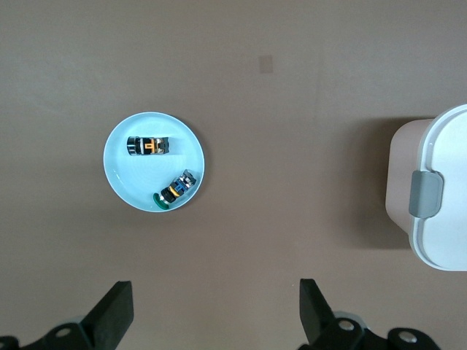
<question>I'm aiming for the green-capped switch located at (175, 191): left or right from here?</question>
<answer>Left</answer>
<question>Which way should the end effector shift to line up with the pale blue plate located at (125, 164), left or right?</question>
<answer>Left</answer>
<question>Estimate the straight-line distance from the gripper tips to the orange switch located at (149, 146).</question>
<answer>37.2 cm</answer>
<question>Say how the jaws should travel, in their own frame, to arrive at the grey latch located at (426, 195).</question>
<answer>Right: 26.8 cm, then up: 2.0 cm, then forward: 21.8 cm</answer>
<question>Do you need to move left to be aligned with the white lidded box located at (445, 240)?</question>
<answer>Nope</answer>
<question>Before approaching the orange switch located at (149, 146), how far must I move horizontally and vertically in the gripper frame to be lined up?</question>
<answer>Left: 14.0 cm, then up: 8.9 cm</answer>
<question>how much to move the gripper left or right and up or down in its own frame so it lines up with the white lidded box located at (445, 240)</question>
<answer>Right: 30.2 cm, then down: 4.5 cm</answer>
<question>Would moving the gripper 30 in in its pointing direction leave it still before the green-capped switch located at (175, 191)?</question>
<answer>Nope</answer>
